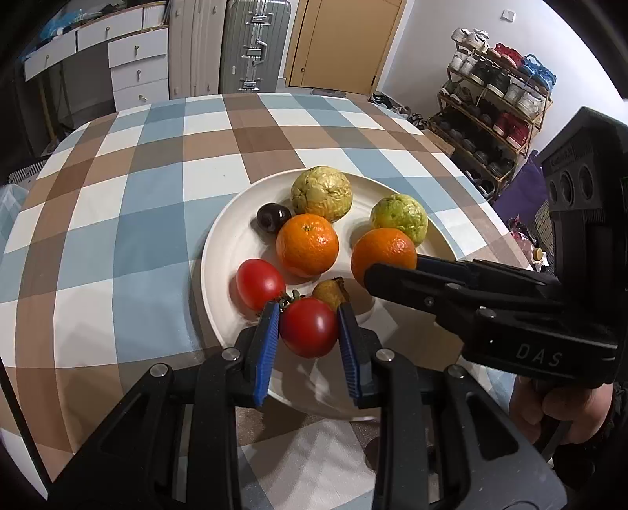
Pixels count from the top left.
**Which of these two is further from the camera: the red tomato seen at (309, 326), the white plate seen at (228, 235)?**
white plate

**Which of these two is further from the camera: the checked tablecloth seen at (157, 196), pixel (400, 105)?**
pixel (400, 105)

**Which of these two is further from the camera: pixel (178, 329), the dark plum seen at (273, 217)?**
dark plum seen at (273, 217)

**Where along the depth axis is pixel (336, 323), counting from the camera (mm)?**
115

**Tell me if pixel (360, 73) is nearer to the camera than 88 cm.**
No.

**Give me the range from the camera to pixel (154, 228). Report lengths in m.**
0.18

